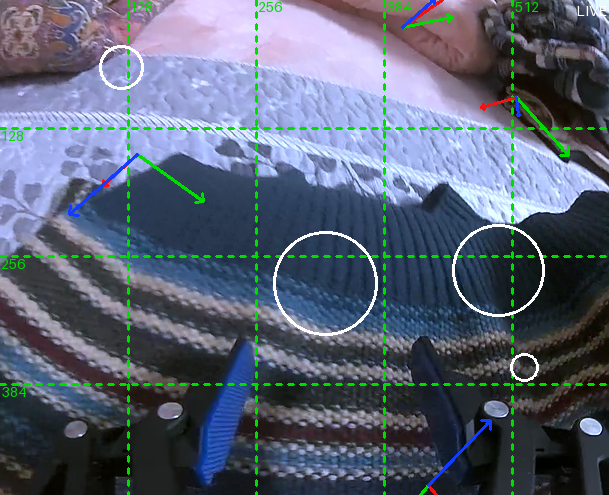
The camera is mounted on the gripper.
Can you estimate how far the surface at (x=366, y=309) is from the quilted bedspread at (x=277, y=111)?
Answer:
About 0.226 m, straight-line.
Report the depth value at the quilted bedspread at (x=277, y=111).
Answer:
Estimated at 0.315 m.
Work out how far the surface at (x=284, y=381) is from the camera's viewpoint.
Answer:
It's 0.140 m away.
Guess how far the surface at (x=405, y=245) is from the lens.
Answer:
The depth is 0.204 m.
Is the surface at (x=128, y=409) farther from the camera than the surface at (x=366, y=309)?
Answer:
no
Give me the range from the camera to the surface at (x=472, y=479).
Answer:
It's roughly 0.059 m from the lens.
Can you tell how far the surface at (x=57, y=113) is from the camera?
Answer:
0.248 m from the camera.
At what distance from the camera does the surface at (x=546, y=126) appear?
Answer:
I'd say 0.487 m.
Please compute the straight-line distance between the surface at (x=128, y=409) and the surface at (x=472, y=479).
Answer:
Looks like 0.128 m.
